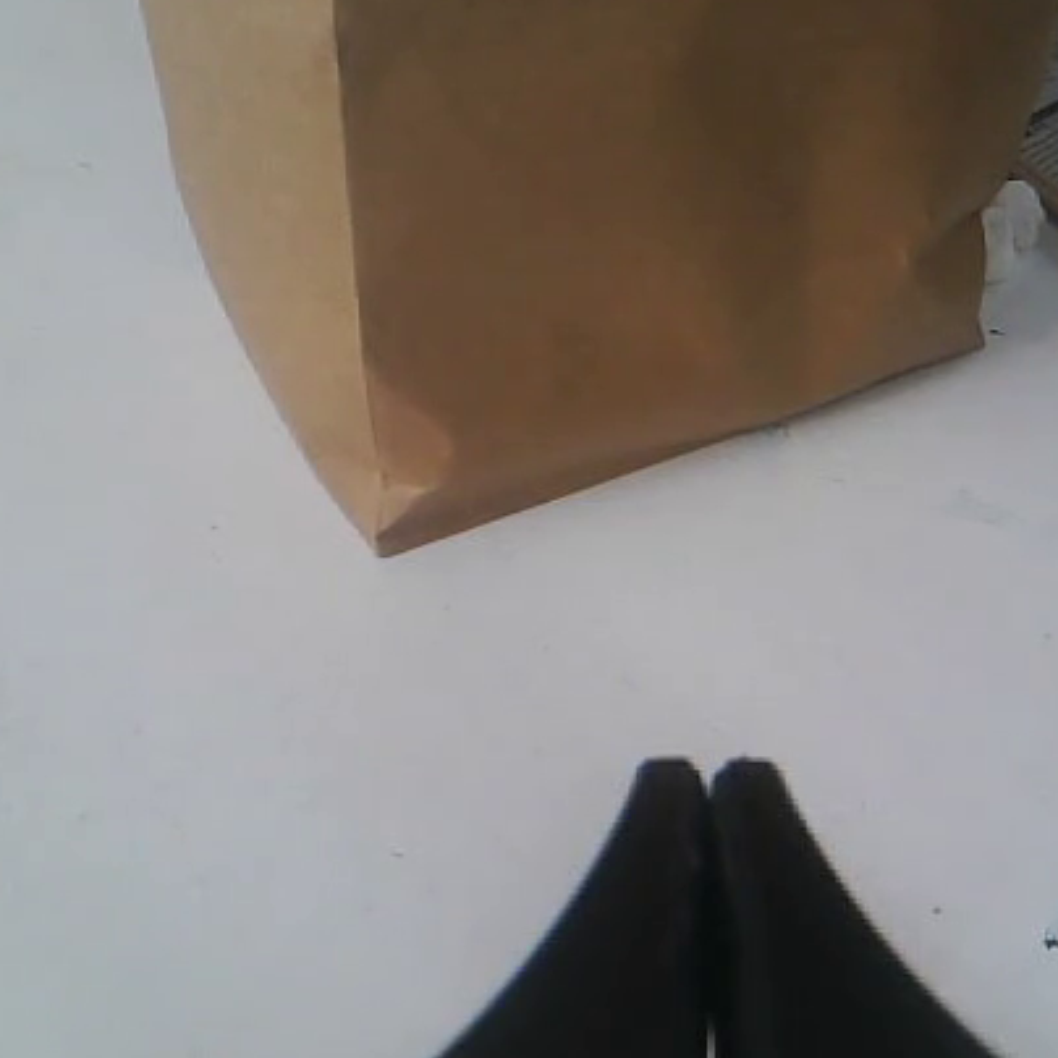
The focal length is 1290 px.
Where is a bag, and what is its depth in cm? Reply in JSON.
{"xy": [616, 202], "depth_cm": 28.1}
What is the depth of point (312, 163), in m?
0.263
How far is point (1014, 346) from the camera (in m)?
0.428
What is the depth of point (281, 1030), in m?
0.240
